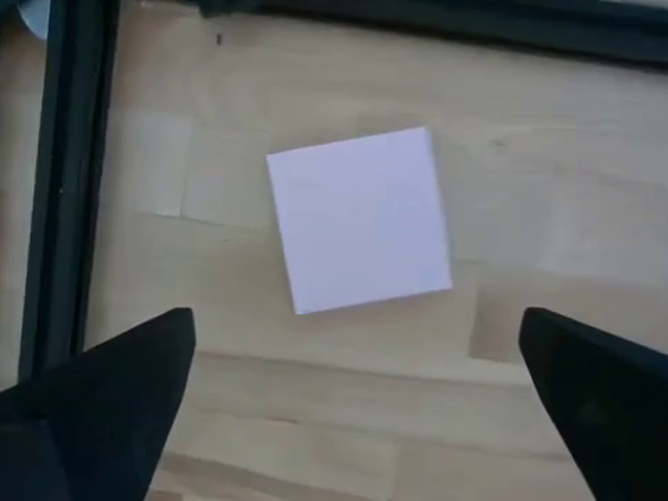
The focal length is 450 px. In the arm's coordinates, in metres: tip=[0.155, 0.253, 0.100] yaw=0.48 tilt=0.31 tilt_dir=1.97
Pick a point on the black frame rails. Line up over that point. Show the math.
Black frame rails: at (73, 166)
Where the gripper would land: (330, 287)
Offset right in the image ≈ -0.114 m
Offset up in the image ≈ 0.056 m
Image right, in the arm's axes = (cos(yaw), sin(yaw)) = (cos(0.48), sin(0.48)) = (0.887, 0.462)
Image up, in the arm's axes = (-sin(yaw), cos(yaw)) = (-0.462, 0.887)
Move = offset right × image right + offset up × image up = -0.114 × (0.887, 0.462) + 0.056 × (-0.462, 0.887) = (-0.127, -0.003) m
Target = tip + move = (0.155, 0.253) + (-0.127, -0.003) = (0.028, 0.250) m
Distance to move = √((-0.127)² + (-0.003)²) = 0.127 m
Lined up to begin with (within 0.02 m)? 0.127 ≥ 0.02, so no
